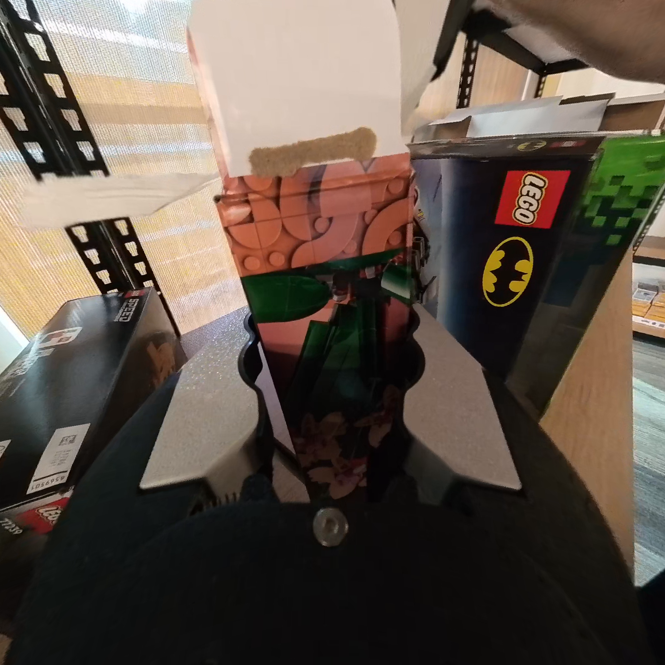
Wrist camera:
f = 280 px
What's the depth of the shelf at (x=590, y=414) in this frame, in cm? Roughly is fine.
32

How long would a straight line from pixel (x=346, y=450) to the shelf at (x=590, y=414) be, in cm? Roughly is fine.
34

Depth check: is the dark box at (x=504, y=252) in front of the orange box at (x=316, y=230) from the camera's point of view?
no

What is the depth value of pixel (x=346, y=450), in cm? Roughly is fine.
14

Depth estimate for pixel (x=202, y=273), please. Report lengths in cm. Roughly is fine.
51

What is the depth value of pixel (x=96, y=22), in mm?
320

